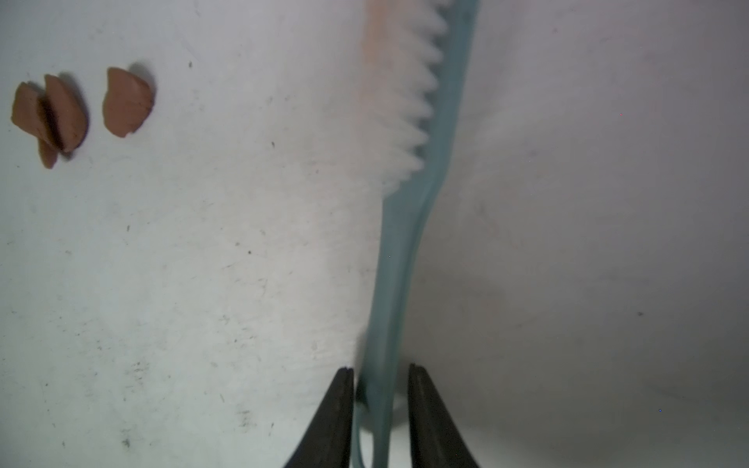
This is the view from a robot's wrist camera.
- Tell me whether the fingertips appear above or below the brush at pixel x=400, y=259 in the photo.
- below
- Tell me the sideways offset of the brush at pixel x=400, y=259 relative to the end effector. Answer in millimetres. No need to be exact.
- 8 mm right
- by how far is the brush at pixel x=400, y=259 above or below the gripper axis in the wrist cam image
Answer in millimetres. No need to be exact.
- 40 mm up
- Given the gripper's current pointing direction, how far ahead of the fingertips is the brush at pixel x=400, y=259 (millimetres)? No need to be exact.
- ~14 mm
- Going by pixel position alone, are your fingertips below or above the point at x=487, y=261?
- below
